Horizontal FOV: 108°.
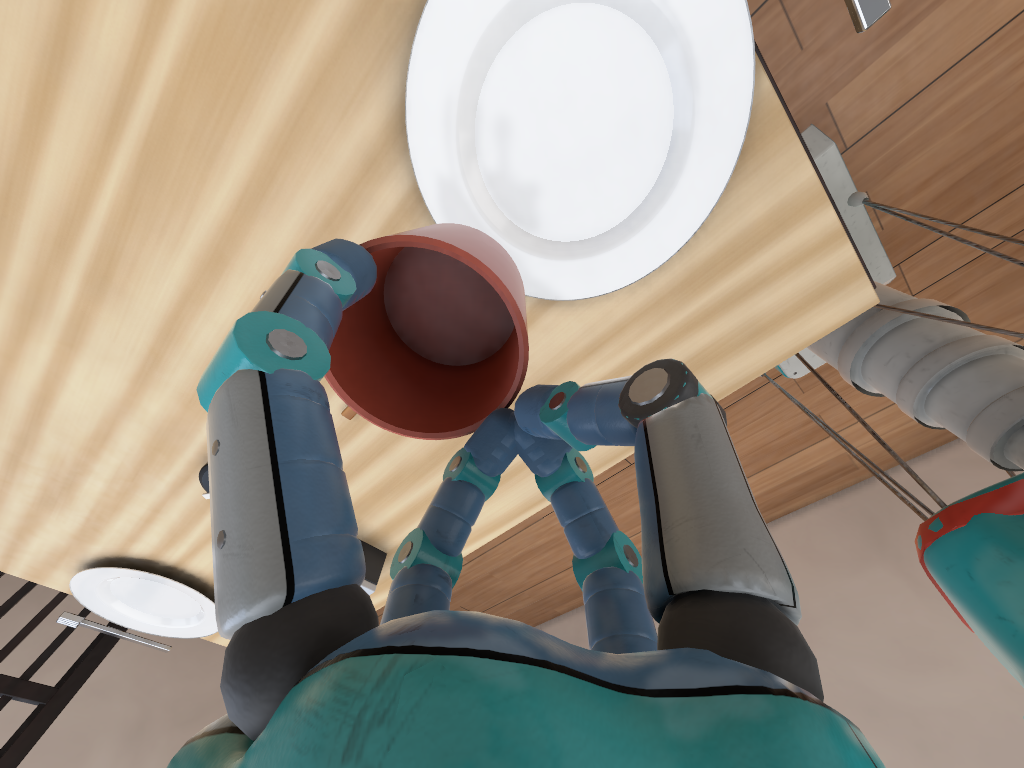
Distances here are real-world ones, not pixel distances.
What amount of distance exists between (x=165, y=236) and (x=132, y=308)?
0.095m

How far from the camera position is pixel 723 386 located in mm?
398

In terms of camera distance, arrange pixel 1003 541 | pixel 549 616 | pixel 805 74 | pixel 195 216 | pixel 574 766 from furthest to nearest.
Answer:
pixel 549 616
pixel 805 74
pixel 1003 541
pixel 195 216
pixel 574 766

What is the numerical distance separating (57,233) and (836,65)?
1347 millimetres

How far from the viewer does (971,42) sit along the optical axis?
79.6cm

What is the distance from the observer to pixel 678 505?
0.167 ft

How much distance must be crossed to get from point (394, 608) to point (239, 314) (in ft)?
1.258

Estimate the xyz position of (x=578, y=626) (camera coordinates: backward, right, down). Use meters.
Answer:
(-2.052, 0.367, 1.338)

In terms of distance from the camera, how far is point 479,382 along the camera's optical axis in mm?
154

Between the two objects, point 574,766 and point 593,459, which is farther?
point 593,459

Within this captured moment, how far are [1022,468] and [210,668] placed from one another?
299.0 cm

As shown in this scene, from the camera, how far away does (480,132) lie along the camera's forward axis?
275mm

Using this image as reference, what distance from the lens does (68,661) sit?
164.0 centimetres

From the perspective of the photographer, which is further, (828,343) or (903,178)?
(903,178)

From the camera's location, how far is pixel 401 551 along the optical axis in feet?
0.347

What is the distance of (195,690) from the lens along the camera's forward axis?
185.6 cm

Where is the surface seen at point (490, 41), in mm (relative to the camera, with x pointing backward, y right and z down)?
(-243, -14, -224)

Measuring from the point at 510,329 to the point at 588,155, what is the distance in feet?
0.649

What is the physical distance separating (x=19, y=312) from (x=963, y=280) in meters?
1.935

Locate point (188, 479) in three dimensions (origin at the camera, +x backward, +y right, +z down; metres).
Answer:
(-0.496, -0.431, 0.127)

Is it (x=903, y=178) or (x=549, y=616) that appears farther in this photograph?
(x=549, y=616)

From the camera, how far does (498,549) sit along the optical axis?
72.22 inches

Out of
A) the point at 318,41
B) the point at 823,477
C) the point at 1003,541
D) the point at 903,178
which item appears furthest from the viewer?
the point at 823,477
